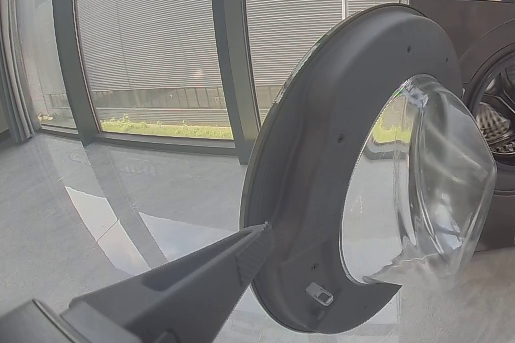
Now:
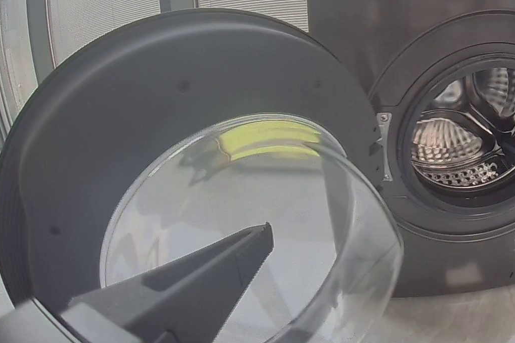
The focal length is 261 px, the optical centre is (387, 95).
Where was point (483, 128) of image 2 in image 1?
[512, 111]
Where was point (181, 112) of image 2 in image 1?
[400, 67]
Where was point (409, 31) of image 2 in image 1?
[480, 29]
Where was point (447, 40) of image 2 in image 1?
[505, 36]
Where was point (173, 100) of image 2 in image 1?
[399, 58]
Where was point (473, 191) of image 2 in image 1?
[507, 157]
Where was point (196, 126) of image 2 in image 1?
[404, 77]
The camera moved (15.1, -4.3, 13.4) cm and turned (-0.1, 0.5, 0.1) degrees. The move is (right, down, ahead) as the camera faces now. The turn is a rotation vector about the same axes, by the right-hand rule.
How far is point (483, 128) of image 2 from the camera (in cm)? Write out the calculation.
In image 1: (512, 111)
Lens distortion: too large to triangulate
Estimated depth ≈ 72.3 cm
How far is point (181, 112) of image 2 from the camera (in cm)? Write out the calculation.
In image 1: (400, 67)
Lens distortion: too large to triangulate
Estimated depth ≈ 14.8 cm
